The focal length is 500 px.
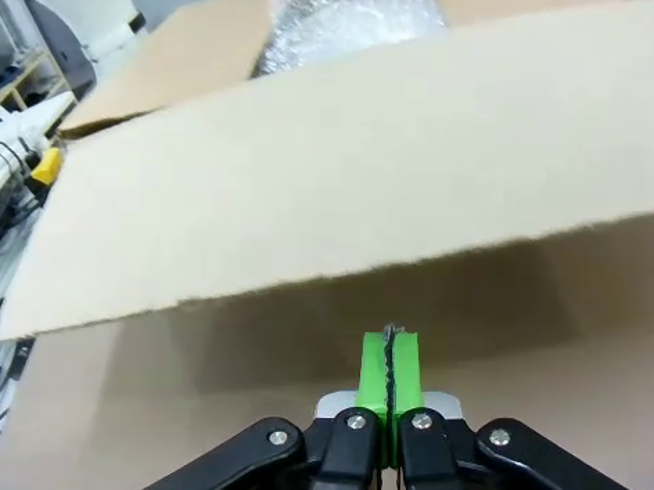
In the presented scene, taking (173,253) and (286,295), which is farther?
(286,295)

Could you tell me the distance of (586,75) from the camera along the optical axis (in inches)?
6.43

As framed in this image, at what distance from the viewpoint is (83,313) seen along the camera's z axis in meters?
0.17

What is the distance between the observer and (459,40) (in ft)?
0.67

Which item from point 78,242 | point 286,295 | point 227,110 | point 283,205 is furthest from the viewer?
point 286,295

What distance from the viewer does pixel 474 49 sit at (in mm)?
195

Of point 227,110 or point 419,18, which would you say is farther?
point 419,18

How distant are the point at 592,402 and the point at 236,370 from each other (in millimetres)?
168

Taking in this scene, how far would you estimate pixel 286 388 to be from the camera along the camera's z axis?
0.23 m

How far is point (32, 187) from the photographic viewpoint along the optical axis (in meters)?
0.73

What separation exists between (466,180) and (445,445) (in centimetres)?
8.4

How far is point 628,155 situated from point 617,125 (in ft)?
0.05

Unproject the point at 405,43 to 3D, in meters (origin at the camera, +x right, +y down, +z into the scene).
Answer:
(0.035, -0.092, 0.214)

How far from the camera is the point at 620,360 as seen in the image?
182 mm

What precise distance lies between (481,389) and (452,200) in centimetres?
9.5

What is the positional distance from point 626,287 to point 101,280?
8.92 inches

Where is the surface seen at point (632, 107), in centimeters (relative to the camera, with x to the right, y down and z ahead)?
(10.5, -4.7, 14.7)

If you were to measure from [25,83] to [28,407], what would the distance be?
3.37m

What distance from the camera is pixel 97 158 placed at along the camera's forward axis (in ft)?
0.79

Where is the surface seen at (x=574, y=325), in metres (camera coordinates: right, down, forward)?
(0.109, 0.037, 0.202)

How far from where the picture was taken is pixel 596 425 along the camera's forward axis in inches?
6.61

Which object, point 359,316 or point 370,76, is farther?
point 359,316

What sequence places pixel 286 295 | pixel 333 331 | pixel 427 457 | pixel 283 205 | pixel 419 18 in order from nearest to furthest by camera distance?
pixel 427 457 → pixel 283 205 → pixel 333 331 → pixel 286 295 → pixel 419 18
